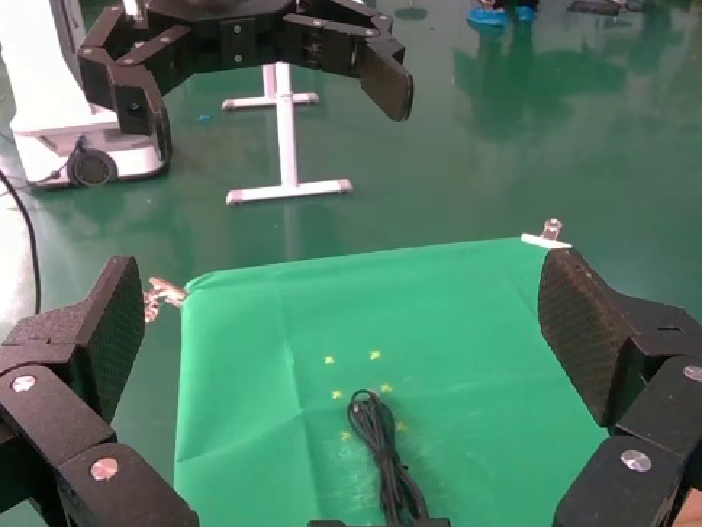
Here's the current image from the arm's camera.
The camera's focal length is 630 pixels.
Q: what is distance of pixel (102, 497) to the camera
[inches] Tell me briefly.
A: About 3.0 inches.
Q: what is distance of pixel (12, 424) to the camera
[inches] Tell me briefly.
A: About 3.6 inches.
Q: what is distance of pixel (192, 478) to the camera
[inches] Tell me briefly.
A: About 25.3 inches.
